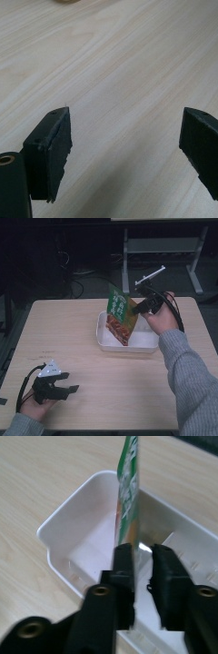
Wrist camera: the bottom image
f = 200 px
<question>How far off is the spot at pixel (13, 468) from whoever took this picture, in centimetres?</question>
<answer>Somewhere near 39.8 centimetres.</answer>
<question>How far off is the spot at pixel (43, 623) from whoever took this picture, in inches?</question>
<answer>The camera is 2.4 inches from the spot at pixel (43, 623).</answer>
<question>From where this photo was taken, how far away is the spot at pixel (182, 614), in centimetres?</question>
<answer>The camera is 7.6 centimetres from the spot at pixel (182, 614).</answer>
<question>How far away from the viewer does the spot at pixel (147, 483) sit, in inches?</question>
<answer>Its depth is about 13.6 inches.</answer>
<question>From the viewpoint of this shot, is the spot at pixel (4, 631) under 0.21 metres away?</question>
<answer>nope</answer>
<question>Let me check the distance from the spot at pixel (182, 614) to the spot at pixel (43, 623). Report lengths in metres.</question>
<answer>About 0.051 metres, straight-line.</answer>
